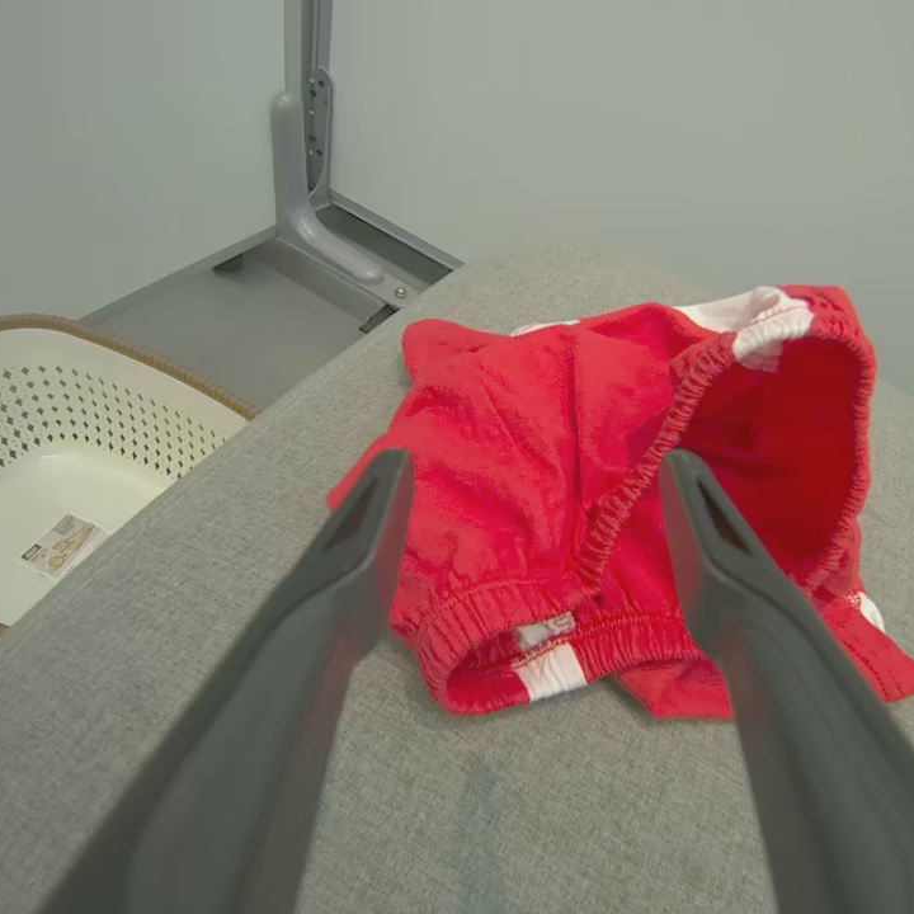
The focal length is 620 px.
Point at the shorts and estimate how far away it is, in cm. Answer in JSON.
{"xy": [632, 496], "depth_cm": 19.6}
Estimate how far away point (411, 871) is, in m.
0.173
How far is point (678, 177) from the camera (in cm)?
67.8
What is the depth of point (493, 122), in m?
0.744
